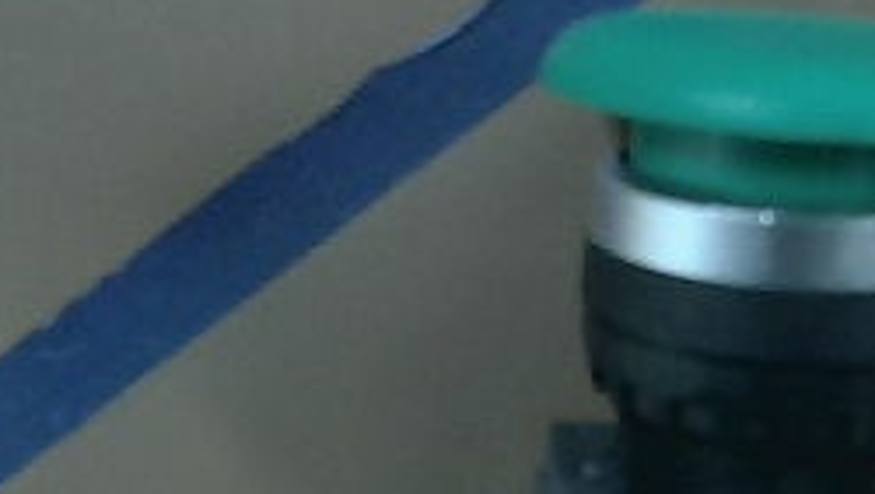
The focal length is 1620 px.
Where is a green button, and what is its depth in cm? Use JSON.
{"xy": [757, 110], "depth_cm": 11.6}
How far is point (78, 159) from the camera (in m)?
0.153
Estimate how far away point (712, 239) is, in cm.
12.2
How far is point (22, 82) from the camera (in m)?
0.151
